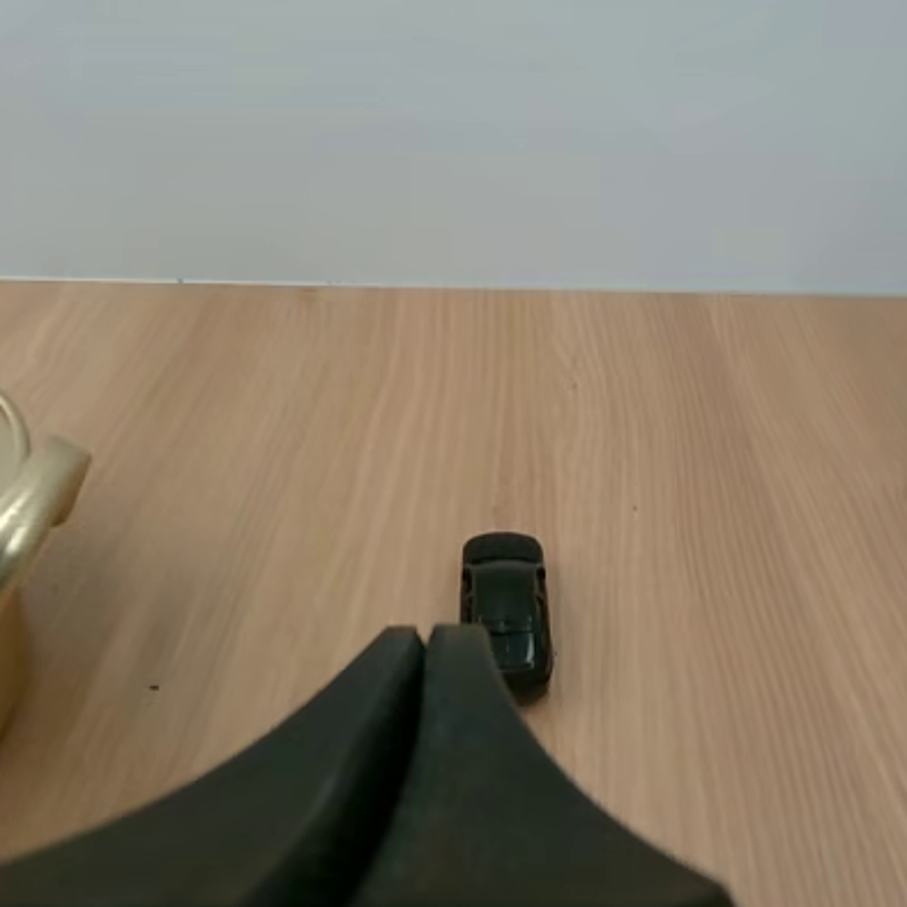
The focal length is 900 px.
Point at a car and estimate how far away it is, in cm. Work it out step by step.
Position in the image: (507, 606)
Edge pixels: (461, 619), (548, 612)
Apparent size = sqrt((548 - 461)^2 + (619 - 612)^2) = 87 px
Physical size: about 2.8 cm
Depth = focal length * physical size / apparent size = 900 * 2.8 / 87 = 29.0 cm
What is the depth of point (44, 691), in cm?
26.5
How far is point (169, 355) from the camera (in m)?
0.424
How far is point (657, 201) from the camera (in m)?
0.460
